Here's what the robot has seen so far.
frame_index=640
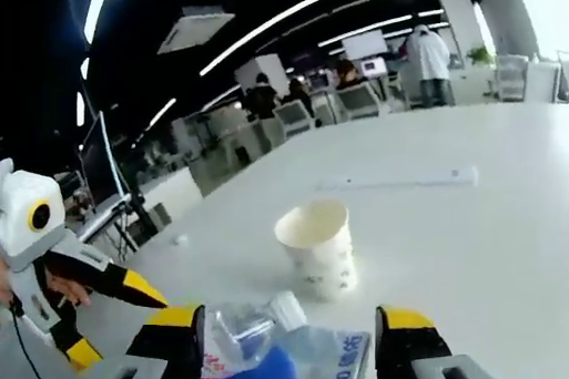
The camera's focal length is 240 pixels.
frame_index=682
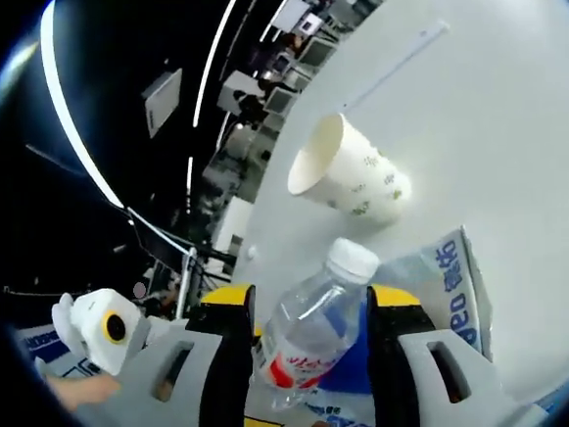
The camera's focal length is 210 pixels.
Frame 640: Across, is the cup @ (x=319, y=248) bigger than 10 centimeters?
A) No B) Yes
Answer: A) No
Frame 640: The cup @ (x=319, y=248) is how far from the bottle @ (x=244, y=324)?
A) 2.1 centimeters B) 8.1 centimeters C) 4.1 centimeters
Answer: B) 8.1 centimeters
